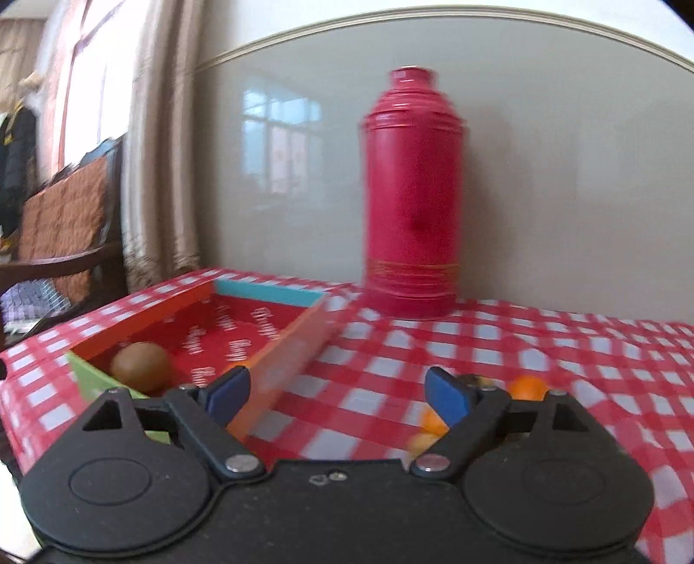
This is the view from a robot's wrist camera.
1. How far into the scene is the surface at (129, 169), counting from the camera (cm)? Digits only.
61.3
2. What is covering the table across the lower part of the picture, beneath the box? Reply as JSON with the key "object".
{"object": "red and white checkered tablecloth"}
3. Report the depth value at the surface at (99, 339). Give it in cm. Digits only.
24.1
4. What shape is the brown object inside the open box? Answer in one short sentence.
It is rounded, like a ball or an egg.
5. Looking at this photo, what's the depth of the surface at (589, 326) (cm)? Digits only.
38.6
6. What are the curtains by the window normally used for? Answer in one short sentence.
They are normally used to block light and give privacy.
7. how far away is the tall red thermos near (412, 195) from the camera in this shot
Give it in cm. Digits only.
37.5
